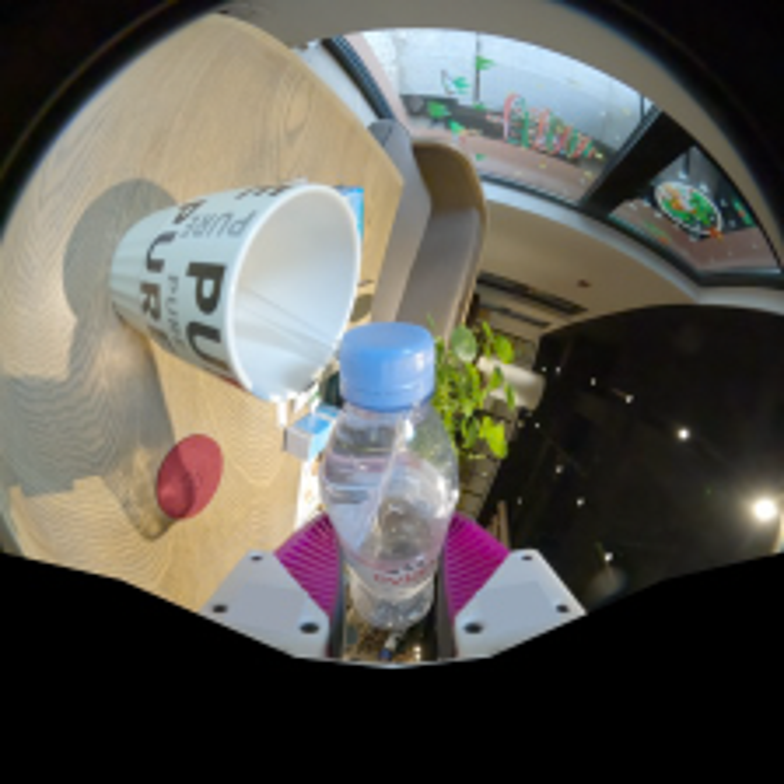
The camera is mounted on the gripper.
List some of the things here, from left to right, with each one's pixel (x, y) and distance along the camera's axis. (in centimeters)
1. white paper cup: [295, 253], 13.8 cm
2. beige chair: [439, 232], 127.2 cm

